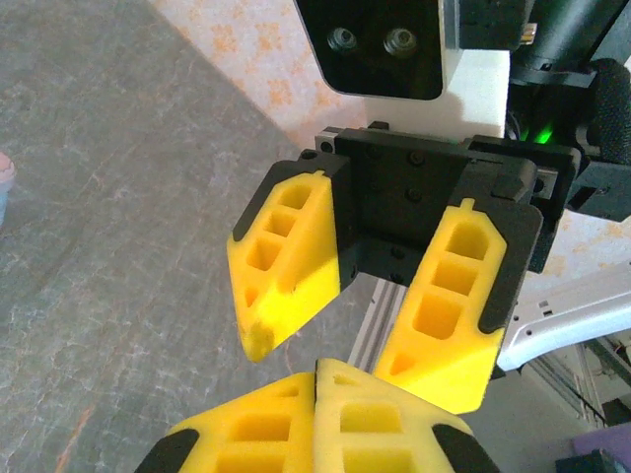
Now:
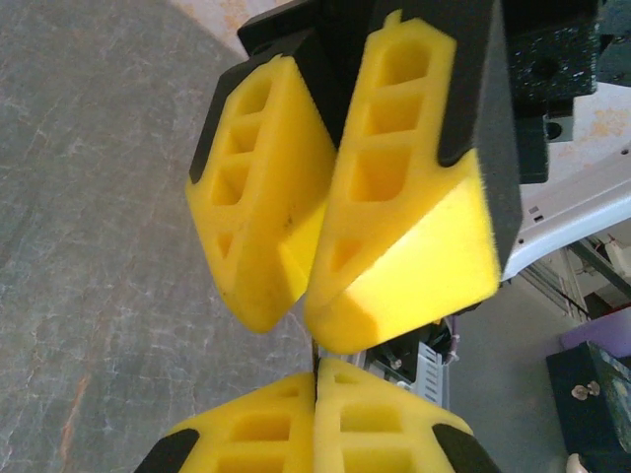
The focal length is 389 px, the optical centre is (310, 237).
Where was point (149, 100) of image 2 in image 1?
[192, 158]
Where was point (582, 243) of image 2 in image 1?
[600, 343]
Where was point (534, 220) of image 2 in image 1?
[543, 314]
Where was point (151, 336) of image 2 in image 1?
[157, 377]
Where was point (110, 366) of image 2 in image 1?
[115, 400]
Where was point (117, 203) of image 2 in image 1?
[149, 247]
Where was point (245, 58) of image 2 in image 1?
[283, 129]
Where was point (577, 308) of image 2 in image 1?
[593, 412]
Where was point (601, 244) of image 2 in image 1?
[622, 347]
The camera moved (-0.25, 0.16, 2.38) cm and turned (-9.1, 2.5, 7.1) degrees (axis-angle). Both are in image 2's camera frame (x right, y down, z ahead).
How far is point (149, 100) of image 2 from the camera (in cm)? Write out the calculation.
In image 1: (192, 158)
Lens distortion: small
Corrected for the turn = (192, 158) rotated by (9.1, -2.5, -7.1) degrees = (154, 107)
Disparity in y = 107 − 100 = 7 px, too small to triangulate
Depth by eye ≈ 47.2 cm
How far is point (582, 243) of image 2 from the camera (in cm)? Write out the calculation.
In image 1: (600, 343)
Lens distortion: small
Corrected for the turn = (600, 343) rotated by (9.1, -2.5, -7.1) degrees = (575, 244)
Disparity in x = 575 − 582 = -7 px, too small to triangulate
Depth by eye ≈ 112.0 cm
